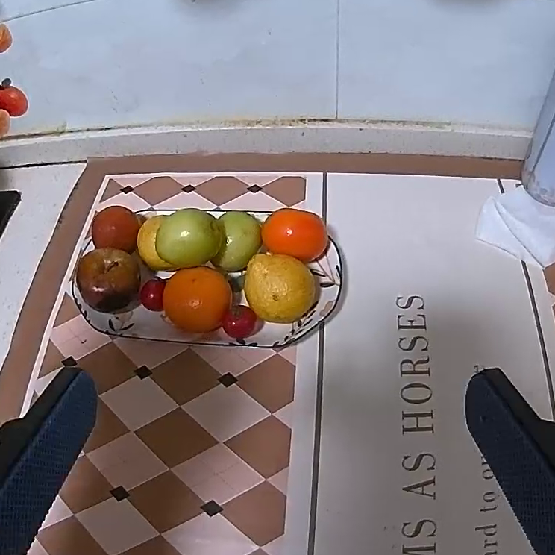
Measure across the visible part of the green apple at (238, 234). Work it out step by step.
Real span ≈ 5.7 cm
Edge pixels: (234, 271), (241, 212)
Apparent span = √((241 - 234)² + (271 - 212)²) = 59 px
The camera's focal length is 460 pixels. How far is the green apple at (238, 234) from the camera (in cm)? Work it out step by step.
Distance = focal length × real span / apparent span = 460 × 5.7 / 59 = 44.4 cm
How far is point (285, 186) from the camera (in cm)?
55.3
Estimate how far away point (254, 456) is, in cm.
36.1
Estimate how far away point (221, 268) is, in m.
0.447
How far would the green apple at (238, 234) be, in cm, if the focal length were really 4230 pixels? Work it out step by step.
Distance = focal length × real span / apparent span = 4230 × 5.7 / 59 = 408.7 cm
